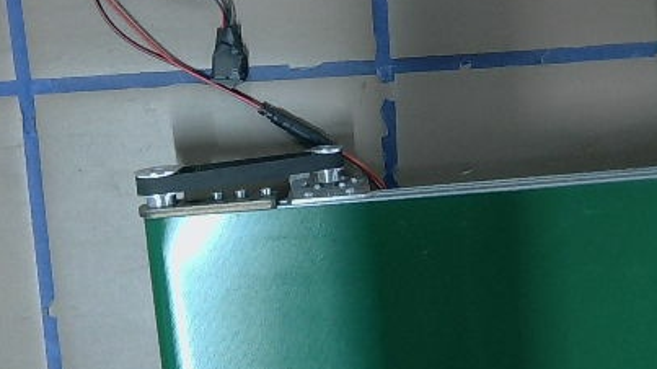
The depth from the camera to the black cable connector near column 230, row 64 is 0.489 meters.
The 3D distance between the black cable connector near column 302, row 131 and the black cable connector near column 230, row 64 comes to 0.064 meters.
